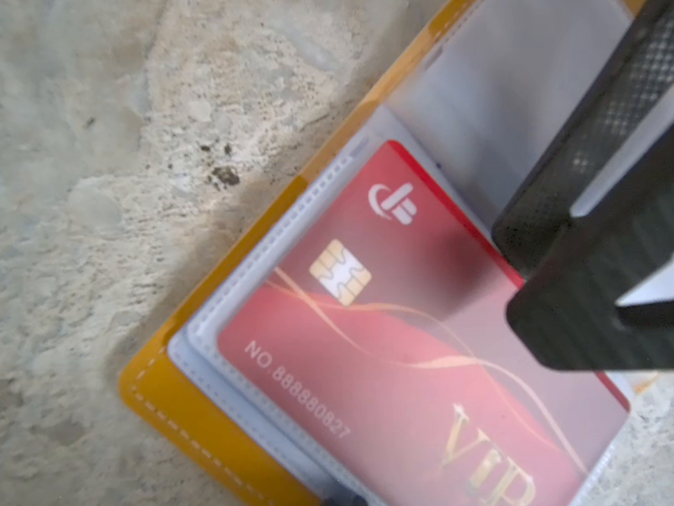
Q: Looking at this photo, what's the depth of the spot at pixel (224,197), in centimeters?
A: 10.0 cm
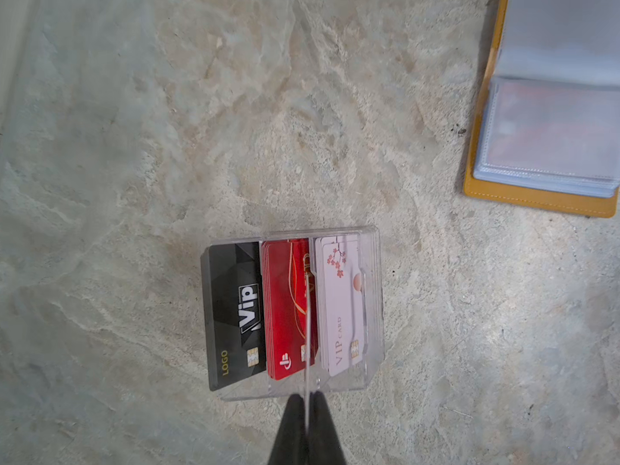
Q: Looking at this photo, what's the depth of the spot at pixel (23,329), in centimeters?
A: 28.2 cm
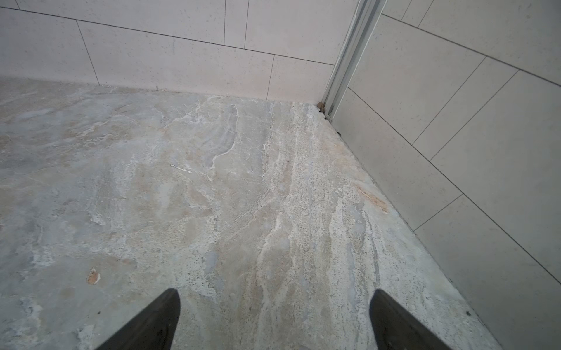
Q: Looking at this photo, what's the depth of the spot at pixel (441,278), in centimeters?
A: 22.6 cm
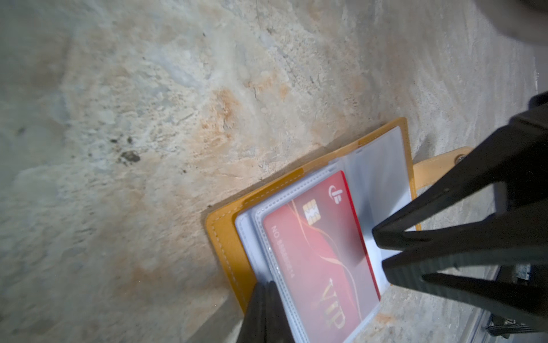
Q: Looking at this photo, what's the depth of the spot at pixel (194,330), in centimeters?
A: 8.7 cm
